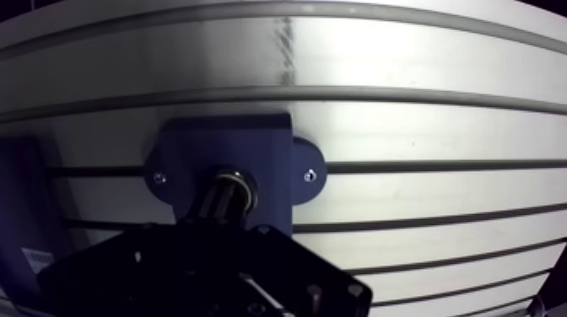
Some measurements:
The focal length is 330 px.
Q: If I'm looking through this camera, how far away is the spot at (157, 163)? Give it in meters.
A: 0.197 m.
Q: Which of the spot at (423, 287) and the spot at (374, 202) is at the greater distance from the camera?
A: The spot at (423, 287).
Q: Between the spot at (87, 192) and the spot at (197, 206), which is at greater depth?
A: The spot at (87, 192).
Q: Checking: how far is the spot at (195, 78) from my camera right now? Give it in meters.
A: 0.180 m.
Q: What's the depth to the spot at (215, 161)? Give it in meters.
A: 0.178 m.
